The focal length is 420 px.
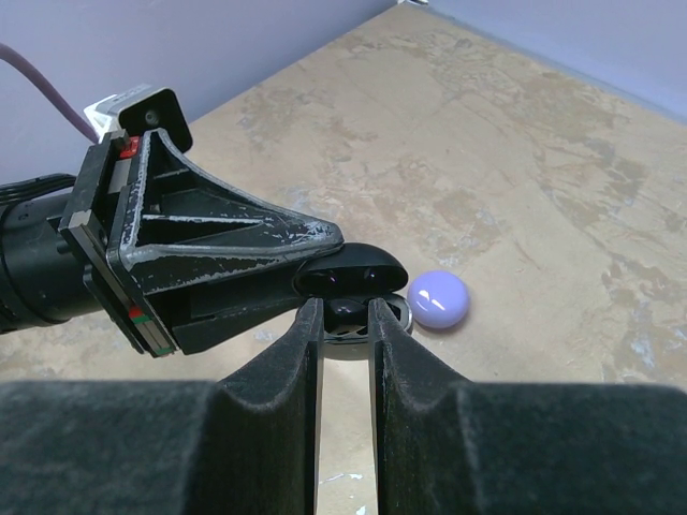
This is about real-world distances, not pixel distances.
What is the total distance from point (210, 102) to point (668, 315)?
576 mm

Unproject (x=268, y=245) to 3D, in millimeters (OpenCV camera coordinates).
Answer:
(-33, -7, 169)

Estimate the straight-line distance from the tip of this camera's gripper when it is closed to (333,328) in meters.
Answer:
0.023

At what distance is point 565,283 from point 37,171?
593 mm

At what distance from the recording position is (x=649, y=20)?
41.9 cm

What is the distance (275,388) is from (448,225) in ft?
1.138

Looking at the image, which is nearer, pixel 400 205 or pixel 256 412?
pixel 256 412

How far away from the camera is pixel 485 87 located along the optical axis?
500 mm

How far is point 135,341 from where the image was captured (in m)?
0.174

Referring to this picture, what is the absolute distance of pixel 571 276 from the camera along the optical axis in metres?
0.351

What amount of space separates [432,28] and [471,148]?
25.0 cm

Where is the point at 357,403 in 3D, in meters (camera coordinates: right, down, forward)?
(0.006, 0.107, 0.321)

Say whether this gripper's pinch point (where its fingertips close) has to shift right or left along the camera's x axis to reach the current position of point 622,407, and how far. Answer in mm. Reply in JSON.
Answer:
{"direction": "right", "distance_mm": 23}

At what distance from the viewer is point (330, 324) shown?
0.169 m

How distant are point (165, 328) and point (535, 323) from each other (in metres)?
0.276

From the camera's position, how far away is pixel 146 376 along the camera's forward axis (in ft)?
1.183

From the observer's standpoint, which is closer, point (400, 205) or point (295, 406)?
point (295, 406)

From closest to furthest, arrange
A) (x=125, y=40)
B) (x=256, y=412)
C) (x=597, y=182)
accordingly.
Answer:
(x=256, y=412), (x=597, y=182), (x=125, y=40)

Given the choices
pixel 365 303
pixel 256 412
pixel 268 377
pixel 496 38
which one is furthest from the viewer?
pixel 496 38

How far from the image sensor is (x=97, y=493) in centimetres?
3.0

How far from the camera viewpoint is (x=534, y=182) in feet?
1.347

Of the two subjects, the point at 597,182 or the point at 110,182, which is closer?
the point at 110,182

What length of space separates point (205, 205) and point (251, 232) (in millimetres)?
32

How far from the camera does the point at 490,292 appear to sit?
1.162ft

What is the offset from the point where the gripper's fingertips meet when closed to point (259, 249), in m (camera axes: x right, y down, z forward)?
(-0.034, -0.021, 0.015)

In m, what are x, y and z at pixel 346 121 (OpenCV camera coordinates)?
(-0.005, -0.169, 0.502)

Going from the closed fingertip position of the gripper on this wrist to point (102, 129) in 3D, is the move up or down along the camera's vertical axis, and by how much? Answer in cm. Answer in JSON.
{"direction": "up", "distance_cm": 8.3}
